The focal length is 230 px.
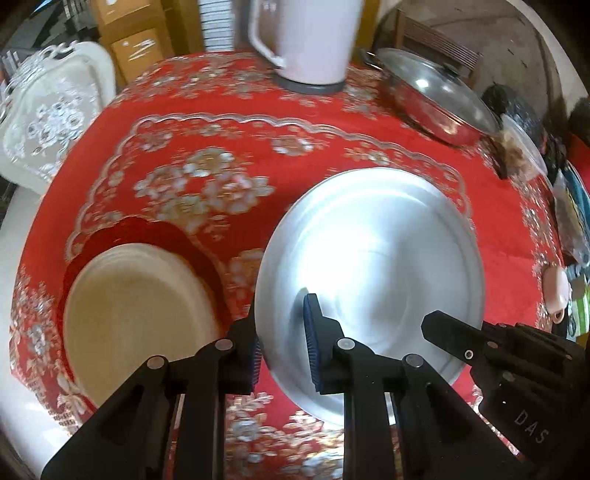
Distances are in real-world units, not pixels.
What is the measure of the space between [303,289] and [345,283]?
3.1cm

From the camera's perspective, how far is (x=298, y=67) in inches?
11.24

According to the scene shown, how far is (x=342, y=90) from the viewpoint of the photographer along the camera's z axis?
33.6 centimetres

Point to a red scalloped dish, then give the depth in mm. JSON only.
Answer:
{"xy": [155, 233], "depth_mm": 177}

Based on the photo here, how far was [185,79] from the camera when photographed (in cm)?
34.9

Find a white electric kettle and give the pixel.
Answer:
(310, 41)

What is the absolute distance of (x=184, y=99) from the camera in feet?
1.040

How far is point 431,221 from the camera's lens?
114 mm

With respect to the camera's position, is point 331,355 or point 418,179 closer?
point 331,355

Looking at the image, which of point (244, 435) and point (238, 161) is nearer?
point (244, 435)

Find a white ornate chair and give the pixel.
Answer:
(48,118)

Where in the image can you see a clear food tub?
[520,148]

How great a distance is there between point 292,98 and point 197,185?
0.213 meters

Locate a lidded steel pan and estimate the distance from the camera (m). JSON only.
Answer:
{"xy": [435, 96], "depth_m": 0.322}

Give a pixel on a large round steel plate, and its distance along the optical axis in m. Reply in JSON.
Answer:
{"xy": [372, 259], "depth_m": 0.132}

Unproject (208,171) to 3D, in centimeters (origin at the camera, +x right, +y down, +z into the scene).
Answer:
(-9.0, -8.4, 25.3)

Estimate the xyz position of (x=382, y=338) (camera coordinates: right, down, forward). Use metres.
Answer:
(0.062, 0.061, 0.125)

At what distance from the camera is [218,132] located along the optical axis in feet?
0.920

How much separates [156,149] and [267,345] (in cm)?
30.7

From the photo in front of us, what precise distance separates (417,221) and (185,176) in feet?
0.814

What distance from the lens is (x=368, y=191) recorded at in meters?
0.110

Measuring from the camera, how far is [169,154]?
0.869 ft
